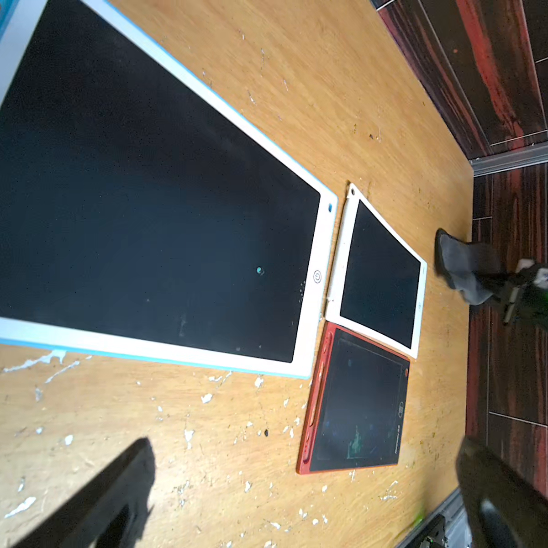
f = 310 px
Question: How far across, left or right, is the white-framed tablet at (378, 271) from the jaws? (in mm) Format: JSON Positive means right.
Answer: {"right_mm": 110}

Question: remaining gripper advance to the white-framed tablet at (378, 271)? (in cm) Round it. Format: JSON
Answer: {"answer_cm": 32}

